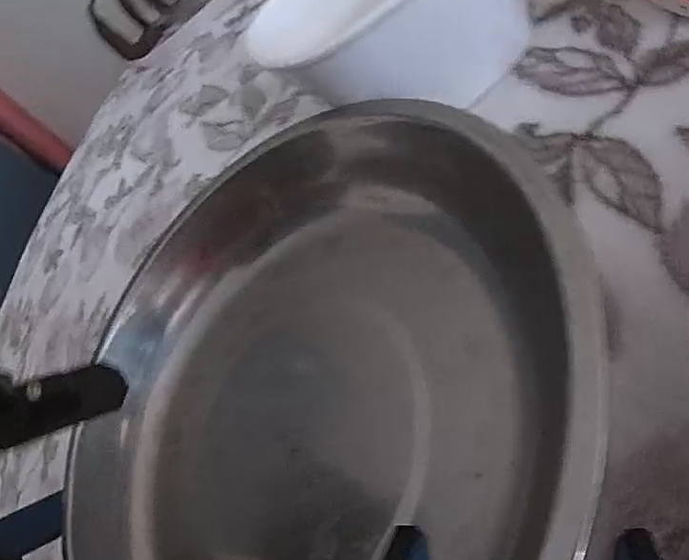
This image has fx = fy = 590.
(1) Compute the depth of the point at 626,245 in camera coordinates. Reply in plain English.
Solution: In this image, the depth of the point at 626,245 is roughly 149 mm.
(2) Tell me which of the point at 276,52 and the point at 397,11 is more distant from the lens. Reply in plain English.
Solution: Of the point at 276,52 and the point at 397,11, the one farther from the camera is the point at 276,52.
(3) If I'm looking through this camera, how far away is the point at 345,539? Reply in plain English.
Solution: The camera is separated from the point at 345,539 by 164 mm.
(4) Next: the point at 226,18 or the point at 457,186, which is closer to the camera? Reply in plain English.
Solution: Looking at the point at 226,18 and the point at 457,186, what sits nearer the lens is the point at 457,186.
